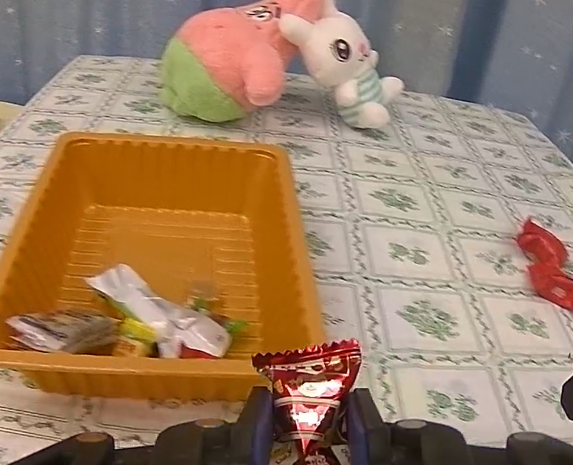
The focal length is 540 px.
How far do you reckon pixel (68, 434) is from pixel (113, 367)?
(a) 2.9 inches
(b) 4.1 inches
a
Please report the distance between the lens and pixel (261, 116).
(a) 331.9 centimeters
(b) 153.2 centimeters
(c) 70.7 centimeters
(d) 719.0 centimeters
c
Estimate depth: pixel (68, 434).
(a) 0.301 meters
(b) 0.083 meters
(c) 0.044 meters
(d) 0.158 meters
a
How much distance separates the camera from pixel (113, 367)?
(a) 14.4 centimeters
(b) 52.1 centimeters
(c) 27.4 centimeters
c
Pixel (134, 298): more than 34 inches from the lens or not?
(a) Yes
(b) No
b
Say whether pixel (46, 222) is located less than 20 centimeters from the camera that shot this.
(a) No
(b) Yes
a
